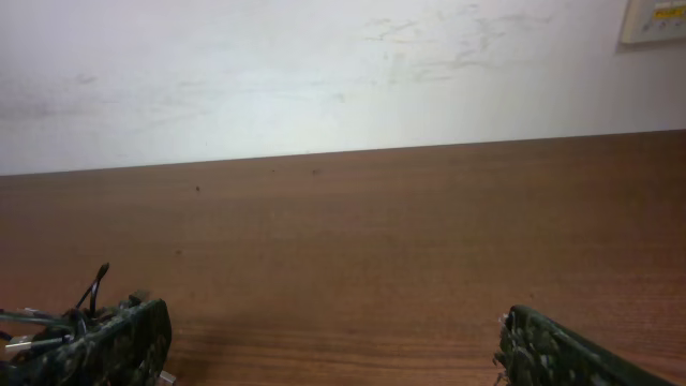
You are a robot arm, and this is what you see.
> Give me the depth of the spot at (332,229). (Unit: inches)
16.7 inches
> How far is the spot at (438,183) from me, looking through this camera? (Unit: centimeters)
49.0 centimeters
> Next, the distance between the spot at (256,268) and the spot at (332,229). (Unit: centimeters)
10.1 centimeters
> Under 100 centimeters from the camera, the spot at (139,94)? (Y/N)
Y
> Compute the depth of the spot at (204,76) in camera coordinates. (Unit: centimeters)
59.4 centimeters
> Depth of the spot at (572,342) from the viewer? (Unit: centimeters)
6.9 centimeters
